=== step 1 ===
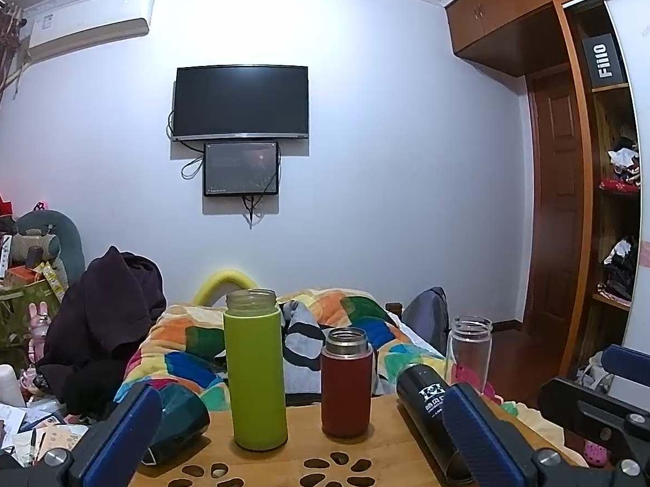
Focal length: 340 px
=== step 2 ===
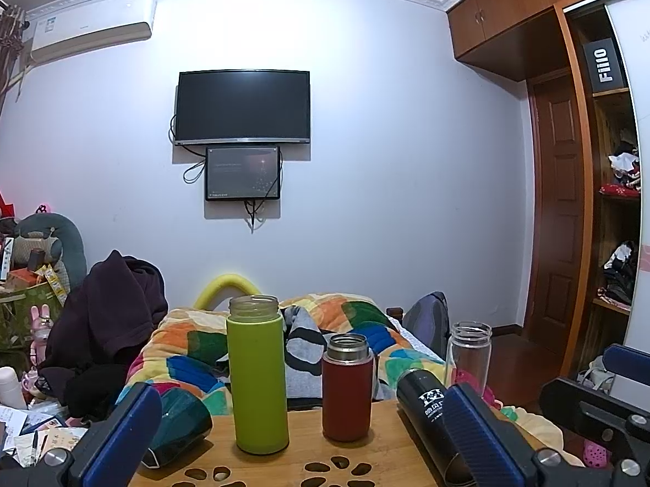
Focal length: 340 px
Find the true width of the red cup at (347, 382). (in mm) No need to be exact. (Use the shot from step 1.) 60 millimetres
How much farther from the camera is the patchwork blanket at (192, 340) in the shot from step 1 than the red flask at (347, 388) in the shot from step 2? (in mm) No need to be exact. 511 millimetres
